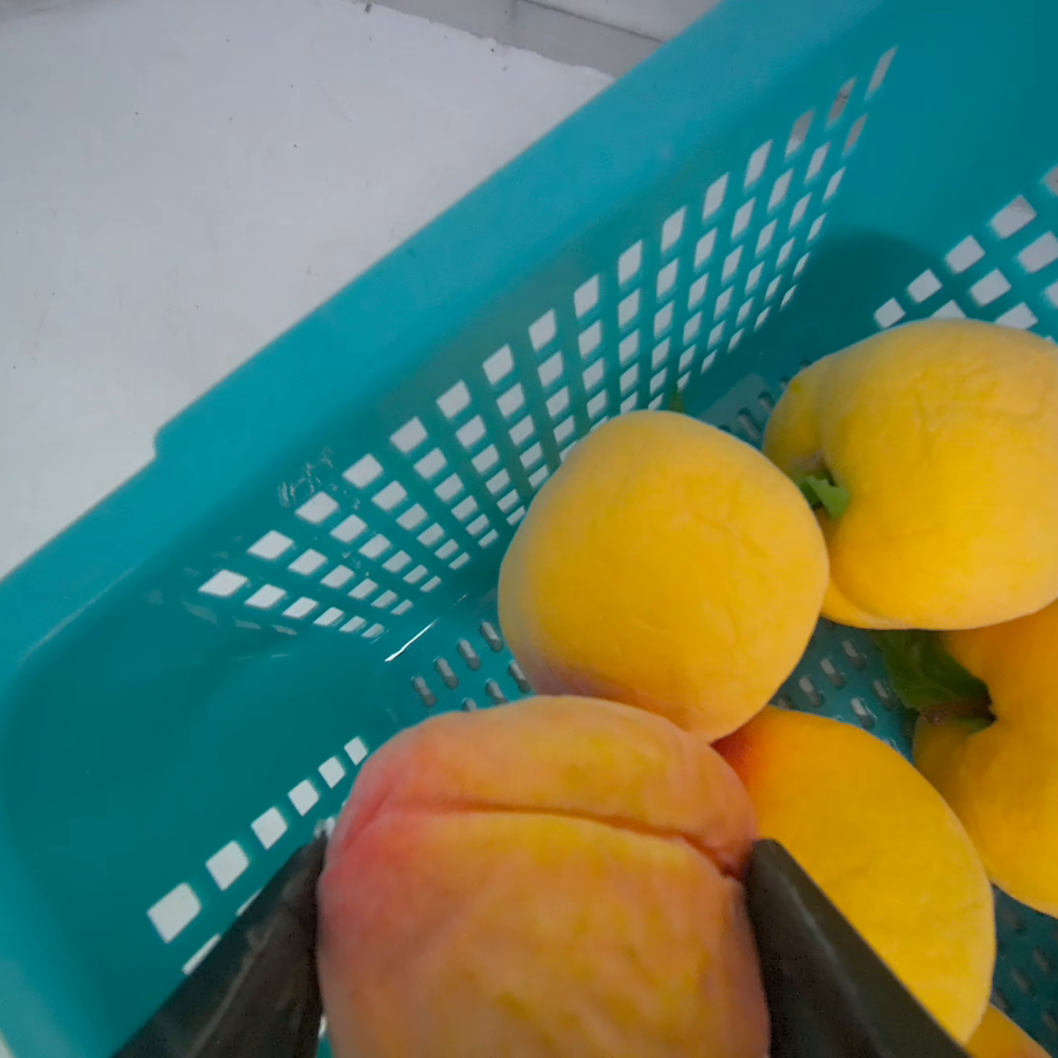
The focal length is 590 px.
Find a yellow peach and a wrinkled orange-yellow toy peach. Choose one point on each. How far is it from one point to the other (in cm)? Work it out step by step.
Yellow peach: at (962, 428), depth ≈ 12.4 cm
Wrinkled orange-yellow toy peach: at (662, 567), depth ≈ 11.5 cm
Offset in the image plane ≈ 6.9 cm
Depth offset = 12.4 - 11.5 = 0.9 cm
Total distance = sqrt(offset in the image plane^2 + depth offset^2) = sqrt(6.9^2 + 0.9^2) = 7.0 cm
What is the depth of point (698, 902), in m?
0.071
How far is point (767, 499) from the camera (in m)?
0.118
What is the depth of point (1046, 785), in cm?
13.3
